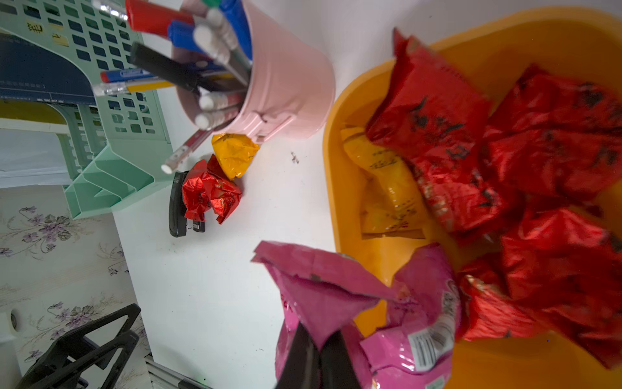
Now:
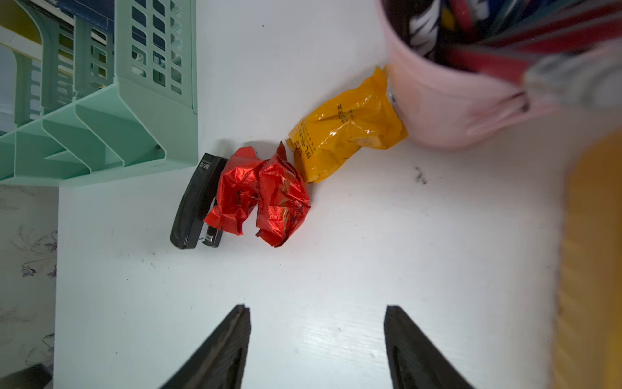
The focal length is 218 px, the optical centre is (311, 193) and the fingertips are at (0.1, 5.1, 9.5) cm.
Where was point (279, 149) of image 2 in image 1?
[209, 162]
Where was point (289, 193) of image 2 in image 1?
[223, 188]
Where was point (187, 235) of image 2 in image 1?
[177, 227]
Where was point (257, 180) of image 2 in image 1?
[204, 184]
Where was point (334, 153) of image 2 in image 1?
[237, 157]
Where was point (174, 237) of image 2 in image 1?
[171, 230]
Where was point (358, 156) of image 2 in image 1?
[260, 153]
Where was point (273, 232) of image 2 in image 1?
[221, 215]
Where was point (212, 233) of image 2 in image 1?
[198, 223]
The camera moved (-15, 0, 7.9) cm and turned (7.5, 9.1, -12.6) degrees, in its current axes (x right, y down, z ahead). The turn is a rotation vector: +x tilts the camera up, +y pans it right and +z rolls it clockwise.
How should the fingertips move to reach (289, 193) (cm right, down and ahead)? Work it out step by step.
In image 1: (223, 188)
Lens distortion: small
With the camera's turn undone = (223, 188) rotated by (-7.5, -9.1, 12.6) degrees = (180, 192)
Parallax in x = 180 - 289 = -109 px
Pixels from centre = 180 - 311 = -131 px
Depth = (focal length * move right - pixels from centre * move ahead) / parallax = (218 * (-15) - (-131) * 7.9) / (-109) = (-3270 - (-1034.9)) / (-109) = -2235.1 / (-109) = 20.5 cm
Right of the camera = (x - centre x) * depth / focal length = (289 - 311) * 20.5 / 218 = -2.1 cm
Down from the camera = (y - centre y) * depth / focal length = (193 - 193) * 20.5 / 218 = 0.0 cm
From the fingertips = (right, down, depth) - fingertips = (-2.1, 0.0, 20.5) - (0.1, 5.1, 9.5) = (-2.2, -5.1, 11.0) cm
If I closed now, would that point be between the fingertips? no
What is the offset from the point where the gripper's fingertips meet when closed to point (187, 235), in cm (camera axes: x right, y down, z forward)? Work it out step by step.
In image 1: (177, 227)
Lens distortion: small
With the camera's turn undone = (177, 227) rotated by (-7.5, -9.1, 12.6) degrees = (111, 224)
Parallax in x = 111 - 187 = -76 px
Pixels from centre = 111 - 311 = -200 px
Depth = (focal length * move right - pixels from centre * move ahead) / parallax = (218 * (-15) - (-200) * 7.9) / (-76) = (-3270 - (-1580)) / (-76) = -1690 / (-76) = 22.2 cm
Right of the camera: about -12.6 cm
Down from the camera: about 4.0 cm
From the fingertips = (right, down, depth) - fingertips = (-12.6, 4.0, 22.2) - (0.1, 5.1, 9.5) = (-12.7, -1.1, 12.7) cm
If I closed now, would that point be between the fingertips? no
